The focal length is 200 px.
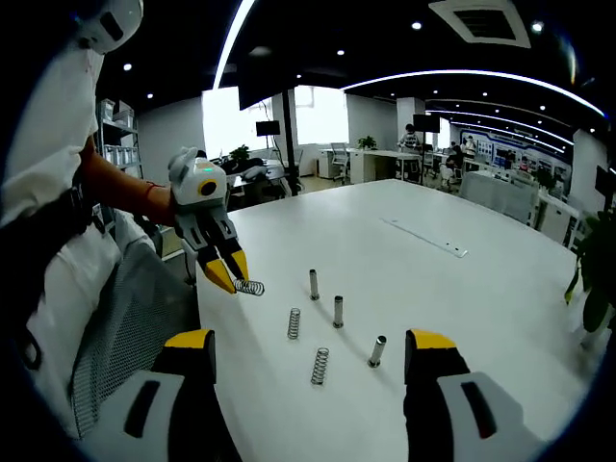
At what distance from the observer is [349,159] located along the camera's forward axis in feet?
13.59

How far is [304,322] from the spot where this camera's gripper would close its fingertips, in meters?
0.19

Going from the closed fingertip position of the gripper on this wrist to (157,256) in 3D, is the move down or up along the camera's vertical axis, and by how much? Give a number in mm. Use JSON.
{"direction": "up", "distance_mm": 27}

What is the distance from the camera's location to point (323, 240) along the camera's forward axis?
54.6 centimetres

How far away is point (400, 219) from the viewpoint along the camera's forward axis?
2.079 feet

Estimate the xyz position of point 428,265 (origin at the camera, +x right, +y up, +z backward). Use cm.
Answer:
(26.5, -6.0, -40.2)

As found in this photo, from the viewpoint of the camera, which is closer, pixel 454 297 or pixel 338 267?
pixel 454 297

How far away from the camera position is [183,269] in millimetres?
774

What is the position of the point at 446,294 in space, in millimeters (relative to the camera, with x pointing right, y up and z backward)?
(257, -106, -317)

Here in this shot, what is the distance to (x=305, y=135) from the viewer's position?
4685mm

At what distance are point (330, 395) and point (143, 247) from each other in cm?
38.8

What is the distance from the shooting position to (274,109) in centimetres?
401.9

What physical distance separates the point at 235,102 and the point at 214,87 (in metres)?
0.66

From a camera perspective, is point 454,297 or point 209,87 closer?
point 454,297

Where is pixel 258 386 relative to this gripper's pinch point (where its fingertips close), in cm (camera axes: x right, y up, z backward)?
(-7.2, -12.7, -7.8)

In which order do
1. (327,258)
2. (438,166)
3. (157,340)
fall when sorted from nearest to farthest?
1. (157,340)
2. (327,258)
3. (438,166)

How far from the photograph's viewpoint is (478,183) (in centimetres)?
78.5

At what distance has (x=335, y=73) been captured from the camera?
3.60 metres

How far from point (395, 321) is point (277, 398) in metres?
0.21

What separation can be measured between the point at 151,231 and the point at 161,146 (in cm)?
364.5

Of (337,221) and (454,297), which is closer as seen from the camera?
(454,297)

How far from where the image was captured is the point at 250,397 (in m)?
0.19

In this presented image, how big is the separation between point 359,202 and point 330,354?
665 mm

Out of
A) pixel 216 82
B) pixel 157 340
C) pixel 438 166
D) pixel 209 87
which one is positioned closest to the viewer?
pixel 157 340

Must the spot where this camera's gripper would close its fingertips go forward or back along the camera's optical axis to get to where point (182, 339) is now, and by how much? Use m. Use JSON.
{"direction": "back", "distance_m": 0.040}

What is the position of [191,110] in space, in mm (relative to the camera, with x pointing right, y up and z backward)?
(-2634, 2809, -3202)

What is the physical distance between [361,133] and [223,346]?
617.5cm
